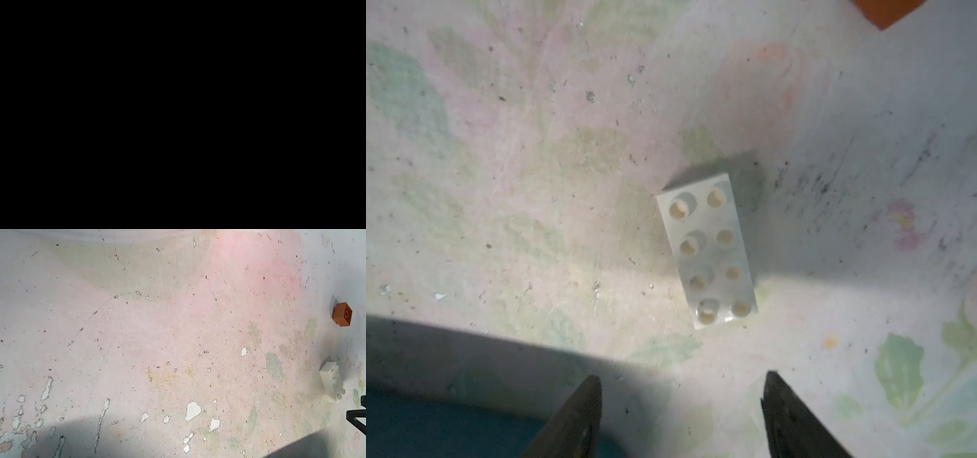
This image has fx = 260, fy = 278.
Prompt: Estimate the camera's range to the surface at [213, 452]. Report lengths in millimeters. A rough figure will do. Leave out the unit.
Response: 303

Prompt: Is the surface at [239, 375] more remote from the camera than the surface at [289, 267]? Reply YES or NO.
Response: NO.

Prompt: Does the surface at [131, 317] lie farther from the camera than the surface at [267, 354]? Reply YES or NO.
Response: NO.

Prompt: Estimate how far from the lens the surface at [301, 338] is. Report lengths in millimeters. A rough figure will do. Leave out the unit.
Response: 402

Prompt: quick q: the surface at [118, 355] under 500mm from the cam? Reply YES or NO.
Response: YES.

